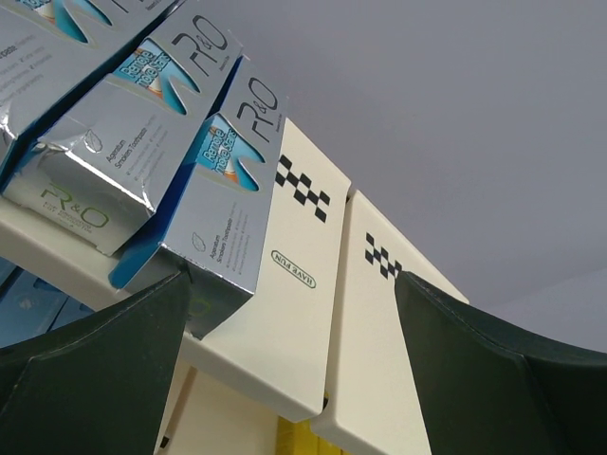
Operator: Depth order question: does pixel [190, 110] come after pixel [22, 228] going away from the camera? Yes or no?
Robot: Yes.
Operator: Depth order question: does pixel [377, 263] come after pixel [203, 263] going away from the camera? Yes or no?
Robot: Yes.
Operator: Depth order question: does pixel [127, 405] come after pixel [227, 395] going away from the camera? Yes or no?
Robot: No.
Operator: What's the depth to pixel [83, 175]?
Robot: Depth: 133 millimetres.
Operator: Distance from pixel [83, 175] to pixel [203, 263]?
Robot: I'd say 54 millimetres.
Operator: Pixel [22, 228] from pixel [377, 263], distance?
Robot: approx 283 millimetres
Operator: I need the actual distance from pixel [227, 395] to pixel [127, 405], not the on-screen one.
Robot: roughly 334 millimetres
